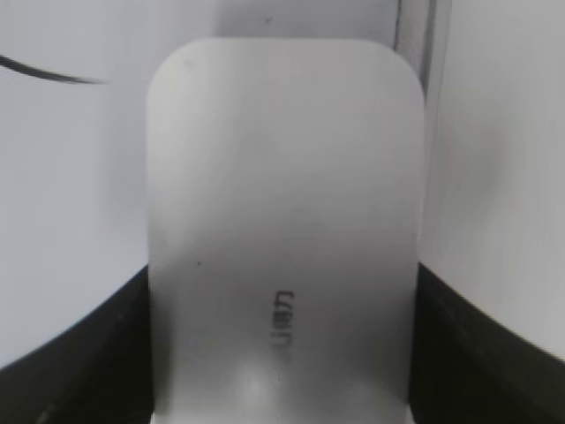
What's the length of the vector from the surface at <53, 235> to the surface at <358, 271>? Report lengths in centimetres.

Around 13.6 cm, point to point.

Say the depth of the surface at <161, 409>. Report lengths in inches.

I'd estimate 3.7 in.

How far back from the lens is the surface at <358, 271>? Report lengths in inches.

Approximately 3.7 in.

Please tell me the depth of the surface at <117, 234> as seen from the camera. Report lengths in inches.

The camera is 6.9 in from the surface at <117, 234>.

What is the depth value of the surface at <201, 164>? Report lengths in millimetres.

Somewhere near 91 mm.

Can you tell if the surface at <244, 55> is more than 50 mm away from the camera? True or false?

True.

